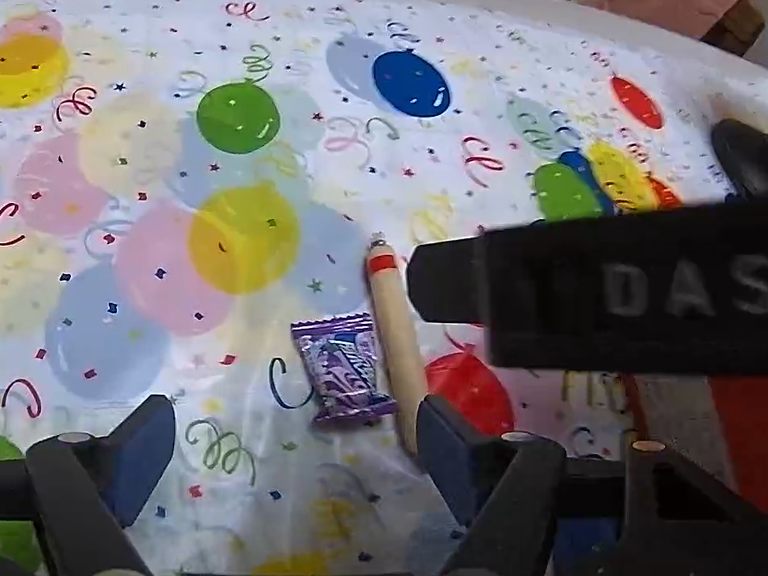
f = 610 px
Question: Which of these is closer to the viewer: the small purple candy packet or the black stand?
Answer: the small purple candy packet

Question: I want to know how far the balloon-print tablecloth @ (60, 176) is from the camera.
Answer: ~22.9 centimeters

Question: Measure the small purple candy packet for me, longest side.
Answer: ~3.9 centimeters

